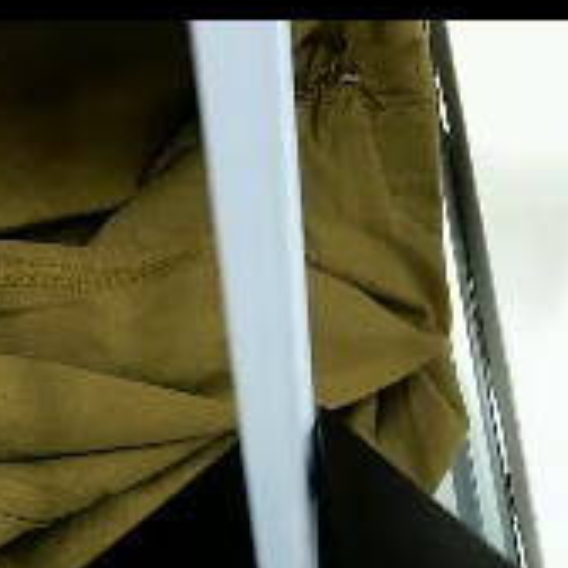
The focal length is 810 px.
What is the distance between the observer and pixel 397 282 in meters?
0.26

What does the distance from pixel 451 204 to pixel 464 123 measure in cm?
3.5

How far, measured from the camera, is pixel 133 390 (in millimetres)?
208

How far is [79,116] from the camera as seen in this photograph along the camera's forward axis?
0.25 m

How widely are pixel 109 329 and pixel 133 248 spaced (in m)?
0.02

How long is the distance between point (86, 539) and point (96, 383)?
4.5 cm

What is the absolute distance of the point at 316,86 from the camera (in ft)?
0.87

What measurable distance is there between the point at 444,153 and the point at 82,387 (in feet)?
0.62

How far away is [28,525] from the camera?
0.657 feet

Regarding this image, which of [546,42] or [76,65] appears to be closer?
[76,65]

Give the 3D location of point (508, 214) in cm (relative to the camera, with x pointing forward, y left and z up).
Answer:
(33.3, -9.2, 2.8)

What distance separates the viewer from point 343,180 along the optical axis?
262mm

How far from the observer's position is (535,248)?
33.3 centimetres

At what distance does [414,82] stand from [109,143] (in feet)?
0.32

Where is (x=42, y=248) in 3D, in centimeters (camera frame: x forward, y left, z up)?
(21.9, 6.5, 1.0)

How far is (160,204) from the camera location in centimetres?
23.4

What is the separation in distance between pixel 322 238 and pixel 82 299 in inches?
3.10

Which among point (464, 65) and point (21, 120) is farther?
point (464, 65)

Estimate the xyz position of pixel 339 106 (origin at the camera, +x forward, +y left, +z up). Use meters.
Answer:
(0.264, -0.018, 0.057)

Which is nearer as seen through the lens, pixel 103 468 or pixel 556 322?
pixel 103 468

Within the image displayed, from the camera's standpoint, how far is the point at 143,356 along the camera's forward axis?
0.21 metres
